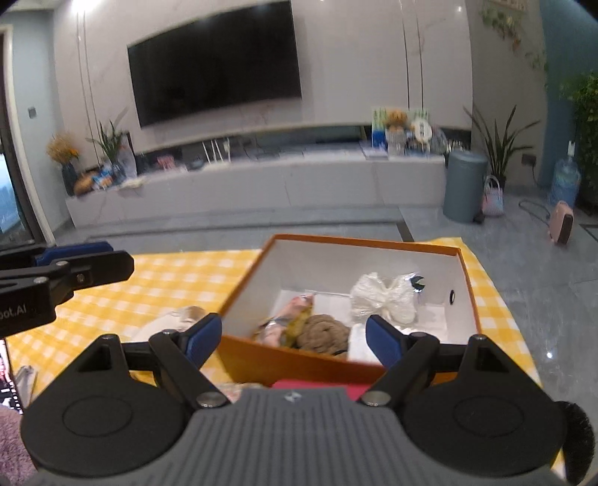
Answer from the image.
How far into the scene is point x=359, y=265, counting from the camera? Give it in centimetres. 41 centimetres
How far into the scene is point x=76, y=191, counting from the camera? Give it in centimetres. 181 centimetres
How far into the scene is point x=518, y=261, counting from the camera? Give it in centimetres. 104 centimetres
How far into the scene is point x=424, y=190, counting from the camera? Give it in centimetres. 155 centimetres
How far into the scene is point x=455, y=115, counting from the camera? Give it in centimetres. 145 centimetres
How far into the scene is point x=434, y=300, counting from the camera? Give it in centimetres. 40 centimetres
